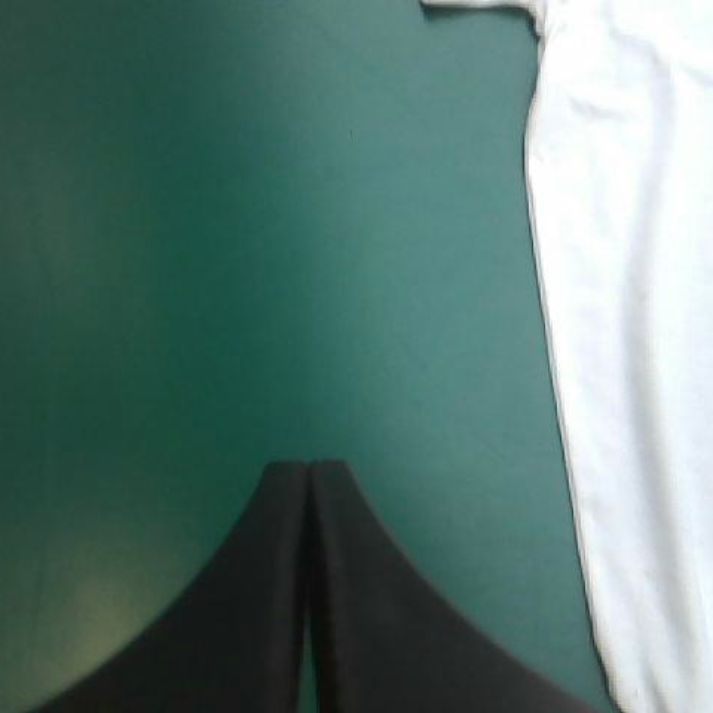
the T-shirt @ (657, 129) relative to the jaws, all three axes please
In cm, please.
right 19.1 centimeters, up 2.6 centimeters, forward 30.9 centimeters
